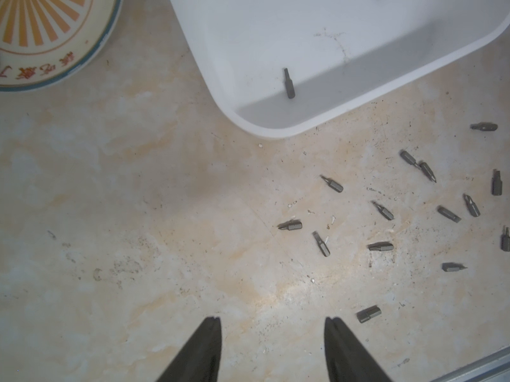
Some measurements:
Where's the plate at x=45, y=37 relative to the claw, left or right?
Left for the plate at x=45, y=37.

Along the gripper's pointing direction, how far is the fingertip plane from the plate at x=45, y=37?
Roughly 0.166 m ahead of the tips.

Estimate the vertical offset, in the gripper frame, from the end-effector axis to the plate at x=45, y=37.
Move 0.121 m up.

